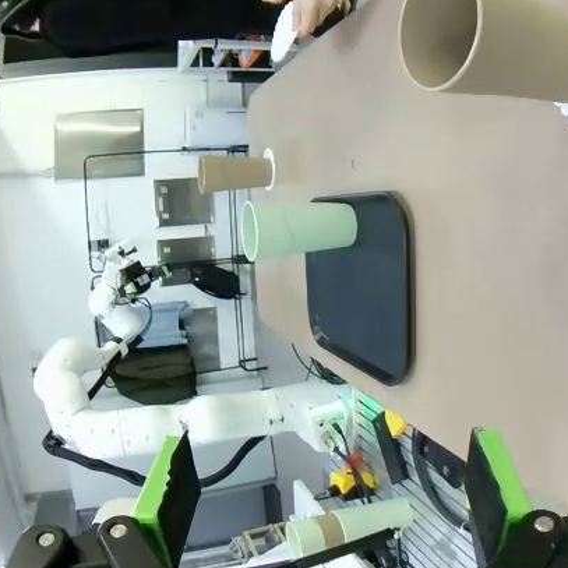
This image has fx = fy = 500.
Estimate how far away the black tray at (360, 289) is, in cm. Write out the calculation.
Real span ~ 26.3 cm
Edge pixels: (357, 194), (361, 369)
Apparent span = sqrt((361 - 357)**2 + (369 - 194)**2) = 175 px
Distance from the camera = focal length * real span / apparent span = 500 * 26.3 / 175 = 75.1 cm
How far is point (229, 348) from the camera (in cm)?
463.5
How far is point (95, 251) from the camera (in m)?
4.135
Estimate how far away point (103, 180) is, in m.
4.054
